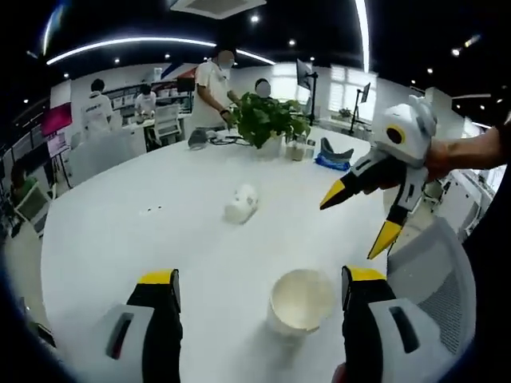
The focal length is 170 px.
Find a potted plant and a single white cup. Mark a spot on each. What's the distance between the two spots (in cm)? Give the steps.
Potted plant: pixel (267, 120), depth ≈ 65.8 cm
Single white cup: pixel (241, 203), depth ≈ 38.5 cm
Difference across the image ≈ 33.2 cm
Depth difference = 65.8 − 38.5 = 27.3 cm
Straight-line distance = √(difference across the image² + depth difference²) = √(33.2² + 27.3²) = 43.0 cm
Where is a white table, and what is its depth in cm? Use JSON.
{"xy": [144, 239], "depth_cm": 32.1}
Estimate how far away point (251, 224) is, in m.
0.40
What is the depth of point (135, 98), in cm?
314.1
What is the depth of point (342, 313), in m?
0.21
